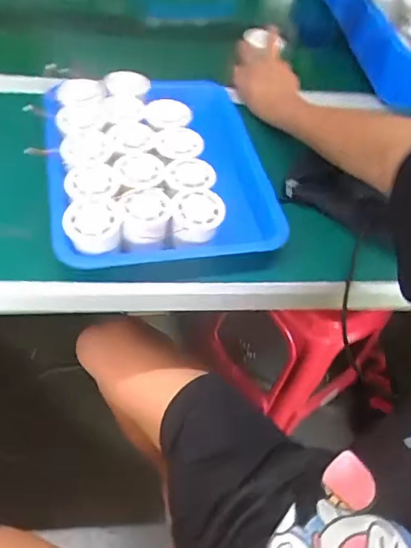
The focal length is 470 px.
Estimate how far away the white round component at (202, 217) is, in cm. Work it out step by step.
Edges: (199, 191), (199, 244)
Actual span: about 5.8 cm
Apparent span = 244 - 191 = 53 px
Distance = focal length * actual span / apparent span = 470 * 5.8 / 53 = 51.4 cm
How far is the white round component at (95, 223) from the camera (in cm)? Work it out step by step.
Edges: (62, 227), (121, 227)
Actual span: about 6.3 cm
Apparent span = 121 - 62 = 59 px
Distance = focal length * actual span / apparent span = 470 * 6.3 / 59 = 50.2 cm
